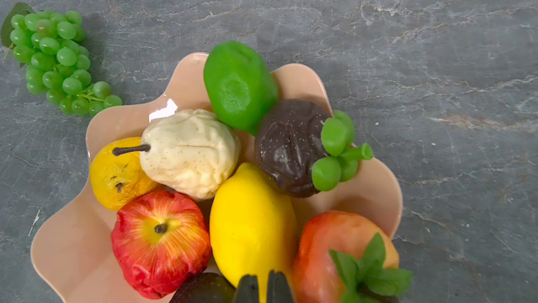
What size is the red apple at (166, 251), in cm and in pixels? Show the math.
True size ≈ 6.3 cm
Edge pixels: (141, 196), (181, 284)
Size in pixels = √((181 − 141)² + (284 − 196)²) = 97 px
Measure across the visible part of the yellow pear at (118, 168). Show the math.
True size ≈ 4.3 cm
Edge pixels: (108, 144), (131, 200)
Size in pixels = √((131 − 108)² + (200 − 144)²) = 61 px
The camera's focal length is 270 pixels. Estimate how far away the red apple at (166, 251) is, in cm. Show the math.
Depth = focal length × true size / size in pixels = 270 × 6.3 / 97 = 17.5 cm
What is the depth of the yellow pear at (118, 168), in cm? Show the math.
Depth = focal length × true size / size in pixels = 270 × 4.3 / 61 = 19.0 cm
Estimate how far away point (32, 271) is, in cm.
26.7
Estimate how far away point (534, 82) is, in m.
0.229
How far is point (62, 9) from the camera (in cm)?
40.3
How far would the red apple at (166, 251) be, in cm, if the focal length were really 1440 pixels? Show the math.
Depth = focal length × true size / size in pixels = 1440 × 6.3 / 97 = 93.5 cm
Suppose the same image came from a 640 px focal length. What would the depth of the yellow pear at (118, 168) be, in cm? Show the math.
Depth = focal length × true size / size in pixels = 640 × 4.3 / 61 = 45.1 cm
